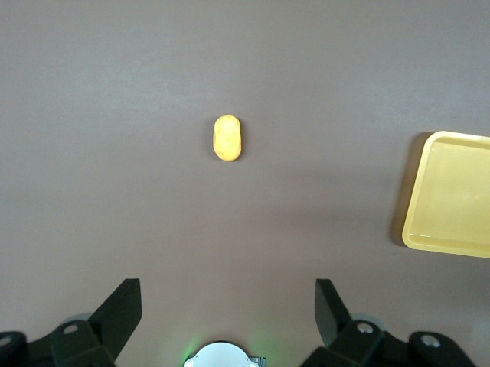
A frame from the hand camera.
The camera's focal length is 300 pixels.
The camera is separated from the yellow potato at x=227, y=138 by 23.0 inches.
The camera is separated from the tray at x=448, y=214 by 26.1 inches.
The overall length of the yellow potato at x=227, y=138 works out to 3.6 inches.
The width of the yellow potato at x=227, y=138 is 2.2 inches.
